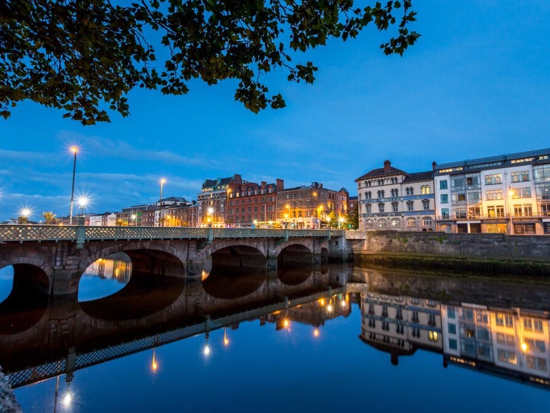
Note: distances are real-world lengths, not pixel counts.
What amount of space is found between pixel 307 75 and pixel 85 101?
14.5 ft

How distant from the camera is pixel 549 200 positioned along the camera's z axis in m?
43.8

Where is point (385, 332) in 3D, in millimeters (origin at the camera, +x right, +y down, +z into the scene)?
(6151, 7054, 16468)

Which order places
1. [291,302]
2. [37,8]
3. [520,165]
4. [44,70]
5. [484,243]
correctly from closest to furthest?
[37,8]
[44,70]
[291,302]
[484,243]
[520,165]

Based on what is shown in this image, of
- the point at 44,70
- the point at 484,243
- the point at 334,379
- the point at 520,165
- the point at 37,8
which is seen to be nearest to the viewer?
the point at 37,8

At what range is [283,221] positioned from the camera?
7242cm

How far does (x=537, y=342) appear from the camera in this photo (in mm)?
14016

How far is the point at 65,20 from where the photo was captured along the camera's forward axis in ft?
15.9

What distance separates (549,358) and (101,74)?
60.4ft

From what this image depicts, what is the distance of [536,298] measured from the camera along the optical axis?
74.1 feet

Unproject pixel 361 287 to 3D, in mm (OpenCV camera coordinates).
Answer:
(8616, 8073, 29350)

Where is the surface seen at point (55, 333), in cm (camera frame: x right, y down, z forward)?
(-1074, 621, 1459)

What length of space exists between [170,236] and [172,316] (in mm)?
8615

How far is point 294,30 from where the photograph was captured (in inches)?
194

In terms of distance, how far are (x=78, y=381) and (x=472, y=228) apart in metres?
56.1

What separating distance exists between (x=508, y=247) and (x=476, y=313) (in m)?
23.3

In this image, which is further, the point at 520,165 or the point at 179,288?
the point at 520,165

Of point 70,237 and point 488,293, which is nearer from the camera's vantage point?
point 70,237

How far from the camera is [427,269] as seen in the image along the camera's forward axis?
126ft

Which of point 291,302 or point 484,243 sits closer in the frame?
point 291,302

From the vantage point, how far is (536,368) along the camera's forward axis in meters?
11.6

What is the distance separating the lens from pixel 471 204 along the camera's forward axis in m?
49.7

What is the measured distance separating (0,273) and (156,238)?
2909 cm
